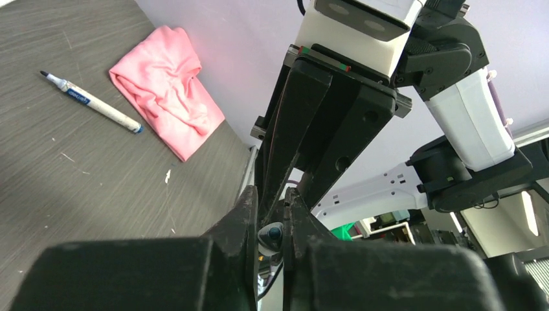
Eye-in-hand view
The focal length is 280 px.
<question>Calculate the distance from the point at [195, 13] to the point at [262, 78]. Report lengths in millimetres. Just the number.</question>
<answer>201</answer>
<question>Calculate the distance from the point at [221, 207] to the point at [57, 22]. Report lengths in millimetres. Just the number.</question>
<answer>385</answer>
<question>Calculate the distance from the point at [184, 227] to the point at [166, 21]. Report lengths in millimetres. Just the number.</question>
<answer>463</answer>
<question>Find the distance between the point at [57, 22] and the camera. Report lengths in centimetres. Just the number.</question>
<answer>39.1</answer>
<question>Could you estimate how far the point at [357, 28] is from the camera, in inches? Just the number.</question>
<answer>5.6</answer>
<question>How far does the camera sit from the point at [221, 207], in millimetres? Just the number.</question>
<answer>545</answer>
